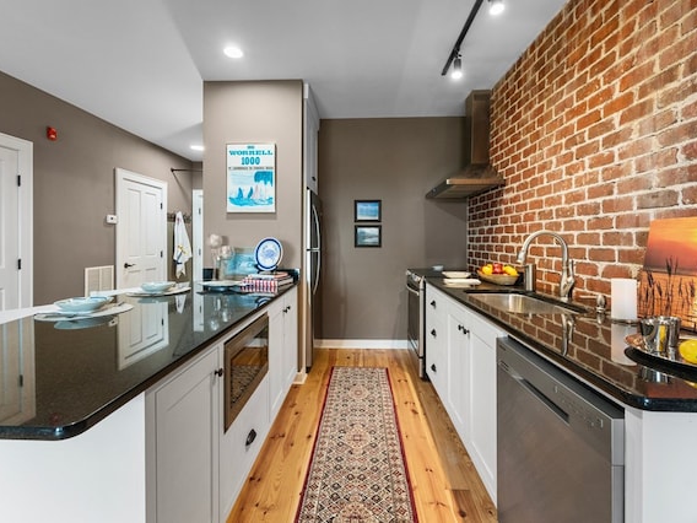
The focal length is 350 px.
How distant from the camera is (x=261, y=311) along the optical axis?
6.11 feet

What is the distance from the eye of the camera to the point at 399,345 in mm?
4019

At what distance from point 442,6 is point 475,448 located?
244 centimetres

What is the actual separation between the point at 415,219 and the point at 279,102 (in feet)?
6.15

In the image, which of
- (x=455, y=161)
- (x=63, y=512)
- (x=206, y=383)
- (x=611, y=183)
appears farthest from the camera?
(x=455, y=161)

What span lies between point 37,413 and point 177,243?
5.39 m

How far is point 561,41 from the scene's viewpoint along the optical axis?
2.08m

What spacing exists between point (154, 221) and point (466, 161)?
4.31 m

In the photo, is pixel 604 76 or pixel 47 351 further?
pixel 604 76

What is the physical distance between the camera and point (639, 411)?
0.73 m

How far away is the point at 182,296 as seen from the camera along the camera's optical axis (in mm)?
2025

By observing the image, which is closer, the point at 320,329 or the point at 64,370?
the point at 64,370

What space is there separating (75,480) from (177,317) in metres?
0.74

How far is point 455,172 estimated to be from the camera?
395 cm

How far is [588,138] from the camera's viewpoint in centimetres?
184

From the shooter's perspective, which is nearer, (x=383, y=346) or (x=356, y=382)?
(x=356, y=382)

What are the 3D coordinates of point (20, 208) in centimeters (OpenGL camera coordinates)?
(-293, 48, -315)

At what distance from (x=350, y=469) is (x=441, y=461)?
512 millimetres

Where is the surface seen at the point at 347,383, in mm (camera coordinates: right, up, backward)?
(-5, -1045, -3018)

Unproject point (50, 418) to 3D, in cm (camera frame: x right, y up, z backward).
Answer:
(-51, -27, -61)

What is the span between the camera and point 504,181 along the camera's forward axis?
2.93 m

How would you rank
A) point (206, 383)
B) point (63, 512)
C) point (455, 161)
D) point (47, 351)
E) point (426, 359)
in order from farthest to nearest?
1. point (455, 161)
2. point (426, 359)
3. point (206, 383)
4. point (47, 351)
5. point (63, 512)

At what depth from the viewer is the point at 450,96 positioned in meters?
3.42
